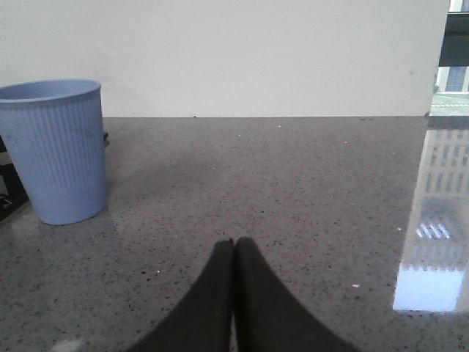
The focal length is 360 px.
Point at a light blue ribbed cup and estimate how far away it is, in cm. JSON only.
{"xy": [51, 119], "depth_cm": 25.3}
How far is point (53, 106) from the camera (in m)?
0.250
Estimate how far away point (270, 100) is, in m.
0.562
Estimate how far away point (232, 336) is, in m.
0.090
